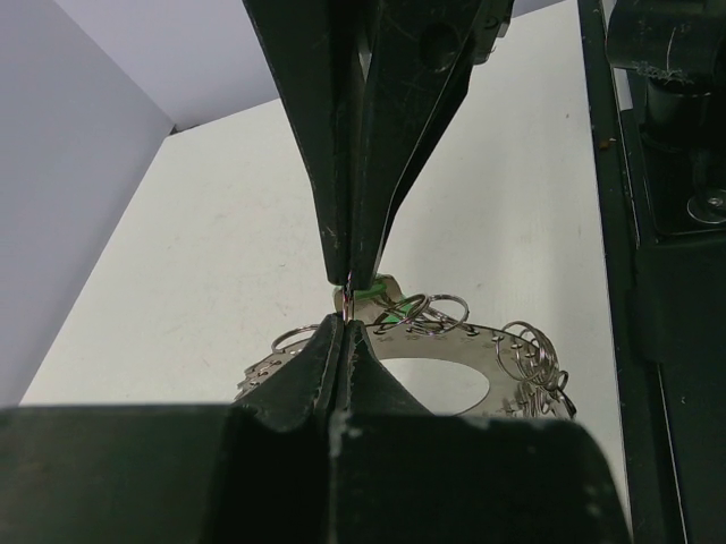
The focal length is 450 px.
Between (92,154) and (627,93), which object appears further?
(92,154)

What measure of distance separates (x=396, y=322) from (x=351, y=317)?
2.0 centimetres

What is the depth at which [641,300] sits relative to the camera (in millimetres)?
307

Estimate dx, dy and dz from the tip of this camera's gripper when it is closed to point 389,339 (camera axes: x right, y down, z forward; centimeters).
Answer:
(1.5, 0.6, 1.3)

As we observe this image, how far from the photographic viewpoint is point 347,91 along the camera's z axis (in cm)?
10.4

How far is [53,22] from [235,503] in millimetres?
893

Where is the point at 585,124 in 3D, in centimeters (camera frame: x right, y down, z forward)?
(20.8, -14.1, 40.8)

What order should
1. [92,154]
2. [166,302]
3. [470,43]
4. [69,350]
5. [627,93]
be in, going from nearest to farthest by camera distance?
[470,43], [627,93], [166,302], [69,350], [92,154]

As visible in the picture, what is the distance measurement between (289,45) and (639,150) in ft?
1.213

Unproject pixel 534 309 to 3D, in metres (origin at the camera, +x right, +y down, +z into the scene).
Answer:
(0.132, 0.025, 0.338)

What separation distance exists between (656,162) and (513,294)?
0.152 metres

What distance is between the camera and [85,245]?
0.702m

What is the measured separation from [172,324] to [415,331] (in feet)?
1.443

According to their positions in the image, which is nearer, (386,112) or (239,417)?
(239,417)

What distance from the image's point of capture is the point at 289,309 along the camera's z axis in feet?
1.491

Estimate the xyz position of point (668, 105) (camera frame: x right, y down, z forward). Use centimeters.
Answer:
(22.1, -12.3, 31.7)

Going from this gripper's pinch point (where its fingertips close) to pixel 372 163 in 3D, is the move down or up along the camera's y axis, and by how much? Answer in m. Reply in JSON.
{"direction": "up", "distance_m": 0.045}

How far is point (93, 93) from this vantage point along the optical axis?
0.731m

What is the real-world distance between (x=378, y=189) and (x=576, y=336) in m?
0.256

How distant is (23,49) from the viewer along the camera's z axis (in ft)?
2.100

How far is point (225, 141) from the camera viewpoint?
71.7 cm

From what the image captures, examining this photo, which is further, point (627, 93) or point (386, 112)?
point (627, 93)

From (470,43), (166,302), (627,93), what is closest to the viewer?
(470,43)

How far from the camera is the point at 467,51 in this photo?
0.305 ft

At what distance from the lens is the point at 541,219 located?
0.376 meters

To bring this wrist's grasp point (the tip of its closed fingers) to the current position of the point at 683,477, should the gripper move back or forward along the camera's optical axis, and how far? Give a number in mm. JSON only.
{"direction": "forward", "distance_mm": 98}

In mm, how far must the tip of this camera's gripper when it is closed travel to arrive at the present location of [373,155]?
62
